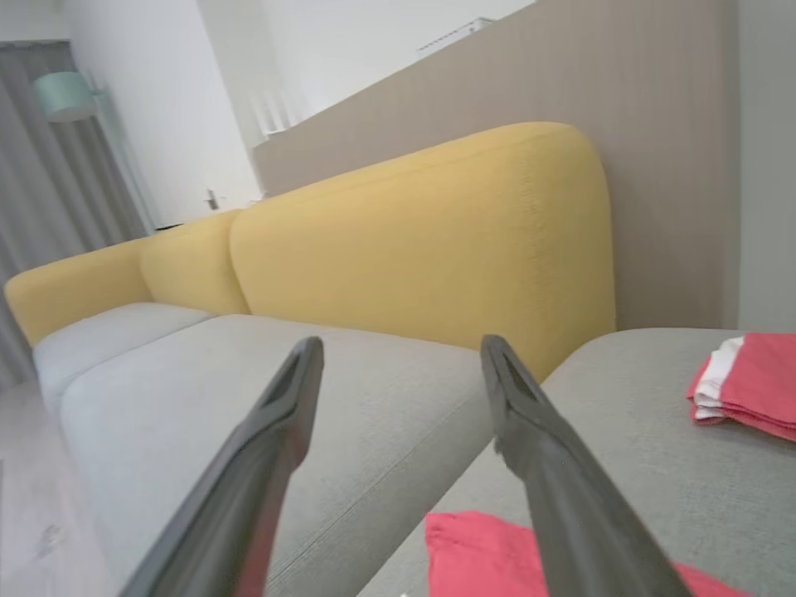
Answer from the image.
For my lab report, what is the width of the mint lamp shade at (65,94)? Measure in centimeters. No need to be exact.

28cm

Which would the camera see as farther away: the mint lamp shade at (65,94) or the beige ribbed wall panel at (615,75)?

the mint lamp shade

